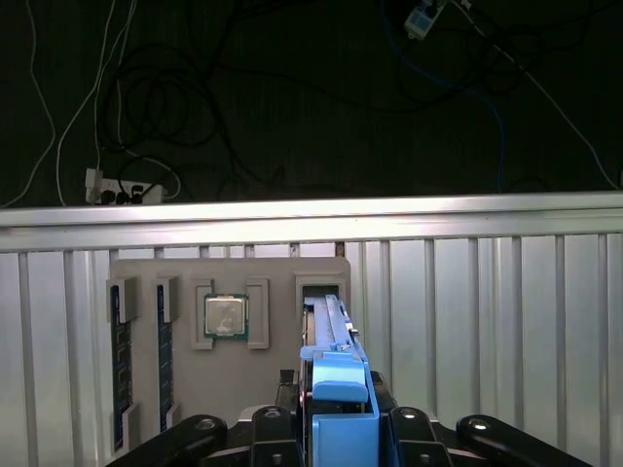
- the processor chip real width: 3.6 cm
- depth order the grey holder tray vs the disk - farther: the grey holder tray
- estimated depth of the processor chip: 32.0 cm
